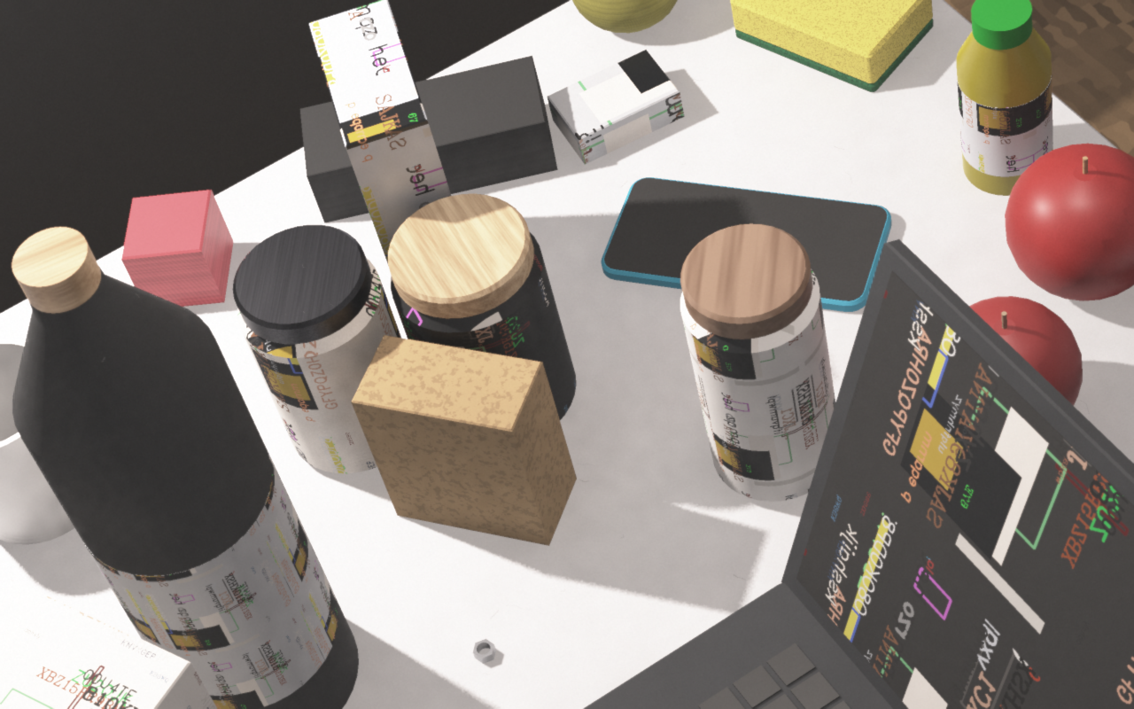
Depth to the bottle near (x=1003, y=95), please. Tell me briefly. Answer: The depth is 1177 mm.
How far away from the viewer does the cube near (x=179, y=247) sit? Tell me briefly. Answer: Its depth is about 1255 mm.
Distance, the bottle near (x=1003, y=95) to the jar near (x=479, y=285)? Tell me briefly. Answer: 291 mm
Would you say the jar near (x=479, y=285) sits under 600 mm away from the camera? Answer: No.
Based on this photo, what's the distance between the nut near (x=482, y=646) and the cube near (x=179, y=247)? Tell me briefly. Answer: Just about 296 mm.
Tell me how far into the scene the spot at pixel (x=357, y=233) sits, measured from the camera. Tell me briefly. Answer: The camera is 1301 mm from the spot at pixel (x=357, y=233).
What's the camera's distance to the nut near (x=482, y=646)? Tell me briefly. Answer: I'd say 1114 mm.
